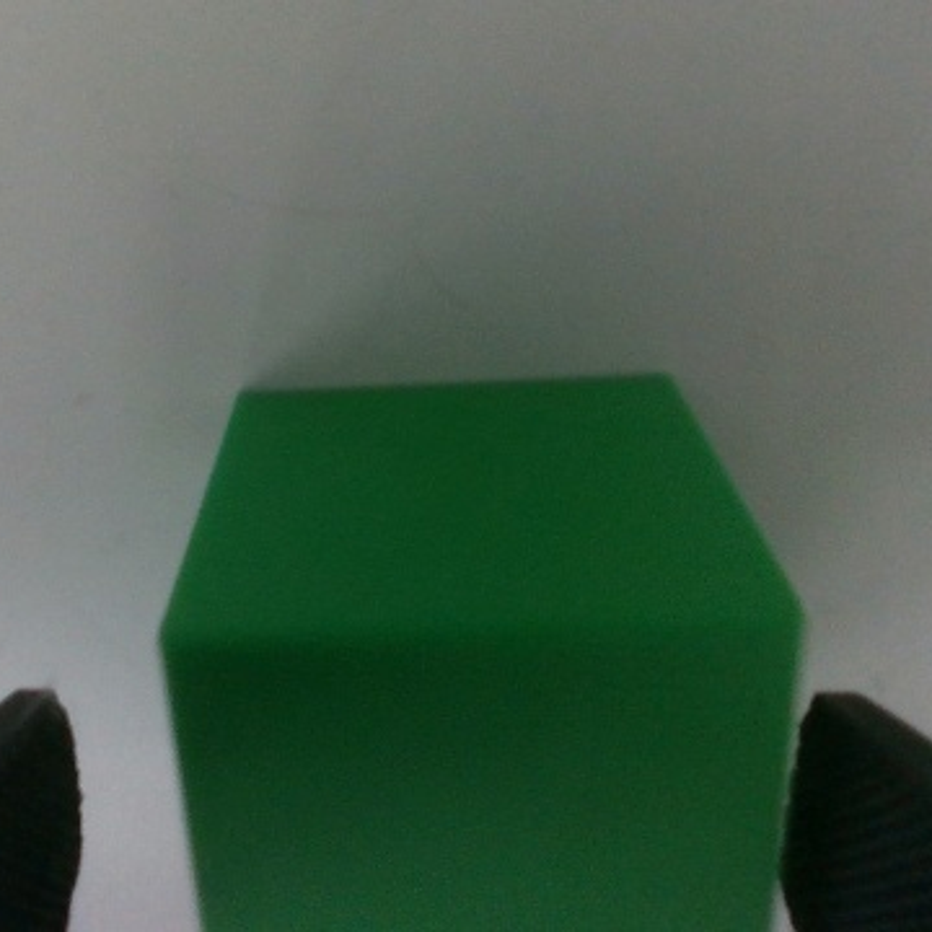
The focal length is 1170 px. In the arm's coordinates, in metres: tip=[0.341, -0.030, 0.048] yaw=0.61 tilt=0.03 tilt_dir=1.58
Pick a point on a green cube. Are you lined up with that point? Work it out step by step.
Green cube: pixel (475, 648)
Spot straight below the gripper: (427, 786)
Offset right in the picture ≈ 0.002 m
Offset up in the picture ≈ 0.025 m
Picture right, in the arm's axes = (cos(yaw), sin(yaw)) = (cos(0.61), sin(0.61)) = (0.820, 0.573)
Picture up, in the arm's axes = (-sin(yaw), cos(yaw)) = (-0.573, 0.820)
Move = offset right · picture right + offset up · picture up = 0.002 · (0.820, 0.573) + 0.025 · (-0.573, 0.820) = (-0.013, 0.022) m
Goal = tip + move = (0.341, -0.030) + (-0.013, 0.022) = (0.328, -0.008) m
Distance to move = √((-0.013)² + 0.022²) = 0.026 m
Lined up (within 0.02 m)? 0.026 ≥ 0.02, so no
